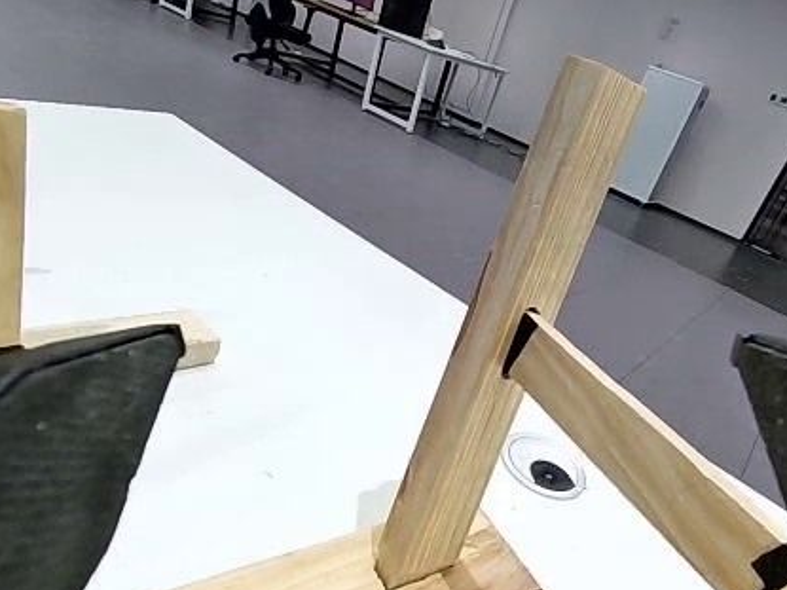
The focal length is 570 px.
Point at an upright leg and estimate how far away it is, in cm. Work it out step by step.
Pixel: (509, 321)
Edges: (410, 582), (607, 66)
Size in pixels = √((607 - 410)² + (582 - 66)²) = 552 px
Actual size ≈ 21.2 cm
Depth = focal length · actual size / size in pixels = 570 · 21.2 / 552 = 21.9 cm
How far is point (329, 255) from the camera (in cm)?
55.6
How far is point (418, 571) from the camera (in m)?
0.239
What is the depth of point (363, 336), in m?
0.444
